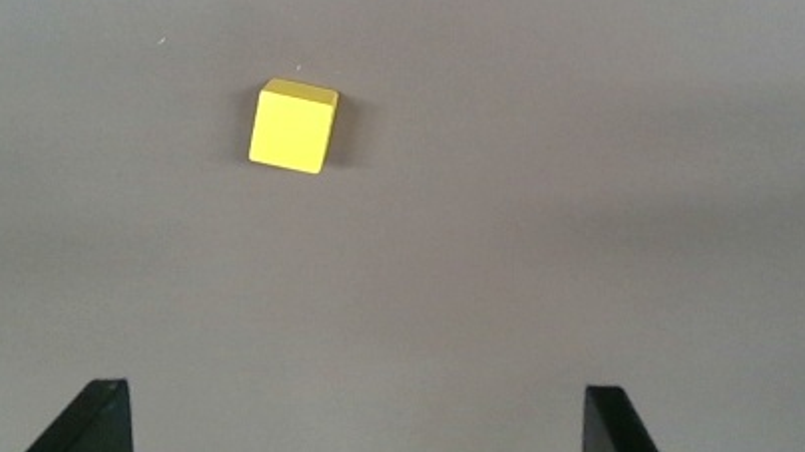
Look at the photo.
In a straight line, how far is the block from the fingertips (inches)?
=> 14
